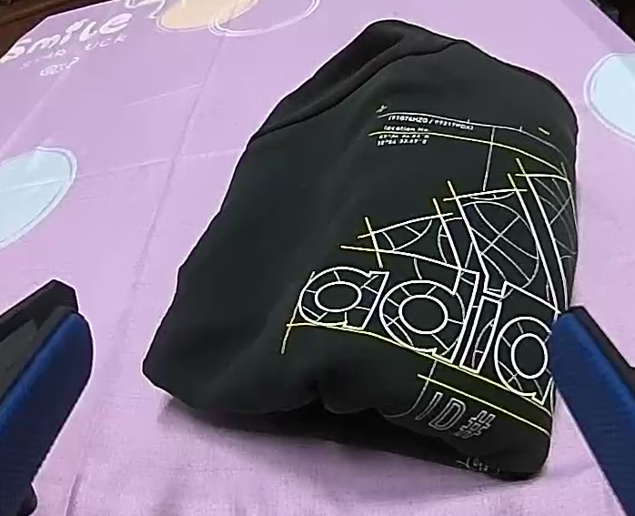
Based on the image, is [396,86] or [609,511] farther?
[396,86]

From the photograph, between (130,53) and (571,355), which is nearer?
(571,355)

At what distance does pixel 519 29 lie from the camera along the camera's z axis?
1.708ft

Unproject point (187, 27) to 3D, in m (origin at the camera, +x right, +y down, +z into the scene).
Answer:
(-0.178, -0.307, 0.702)

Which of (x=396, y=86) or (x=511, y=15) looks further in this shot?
(x=511, y=15)

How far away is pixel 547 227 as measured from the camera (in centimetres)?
26.8

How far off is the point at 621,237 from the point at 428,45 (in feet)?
0.543

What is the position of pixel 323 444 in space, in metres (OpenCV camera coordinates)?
(0.003, 0.091, 0.262)

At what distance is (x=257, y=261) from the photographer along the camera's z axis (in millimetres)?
304

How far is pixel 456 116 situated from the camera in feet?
0.949

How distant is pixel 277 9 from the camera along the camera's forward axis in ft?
2.244

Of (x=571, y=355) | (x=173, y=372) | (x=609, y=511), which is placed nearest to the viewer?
(x=571, y=355)

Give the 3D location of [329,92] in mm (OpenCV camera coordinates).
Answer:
(8, -102, 336)

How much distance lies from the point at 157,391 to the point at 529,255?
0.690 ft

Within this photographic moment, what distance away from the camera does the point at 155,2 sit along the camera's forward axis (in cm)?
80.1

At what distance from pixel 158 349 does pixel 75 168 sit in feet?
0.908

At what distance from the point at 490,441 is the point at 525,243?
97mm

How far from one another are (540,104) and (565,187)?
0.053m

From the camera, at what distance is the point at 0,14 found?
56.70 inches

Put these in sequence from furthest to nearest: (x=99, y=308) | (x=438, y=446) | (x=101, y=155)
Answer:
(x=101, y=155) → (x=99, y=308) → (x=438, y=446)

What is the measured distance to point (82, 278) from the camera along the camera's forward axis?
1.261 feet

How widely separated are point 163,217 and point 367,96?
195 mm

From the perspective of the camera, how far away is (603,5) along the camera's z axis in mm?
1331
